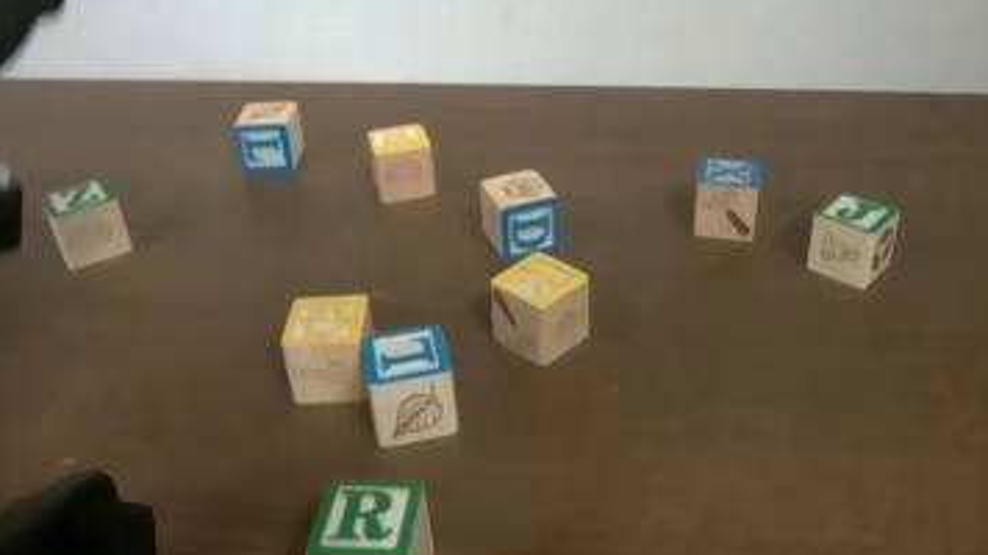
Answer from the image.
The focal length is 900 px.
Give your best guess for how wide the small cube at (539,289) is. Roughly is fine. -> 40 millimetres.
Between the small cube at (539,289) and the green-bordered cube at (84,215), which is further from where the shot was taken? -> The green-bordered cube.
